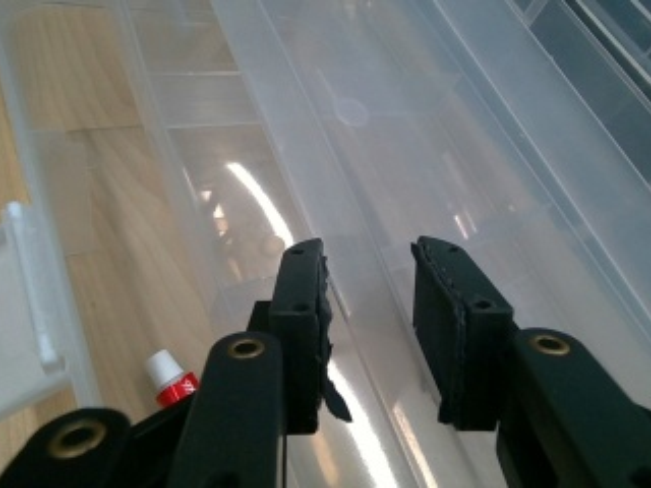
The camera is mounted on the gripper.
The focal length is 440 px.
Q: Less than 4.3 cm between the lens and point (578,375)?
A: No
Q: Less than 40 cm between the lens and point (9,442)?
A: Yes
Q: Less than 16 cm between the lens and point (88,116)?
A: No
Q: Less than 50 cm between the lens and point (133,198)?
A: Yes
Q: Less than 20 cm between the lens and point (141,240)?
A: No
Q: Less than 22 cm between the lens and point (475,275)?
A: Yes
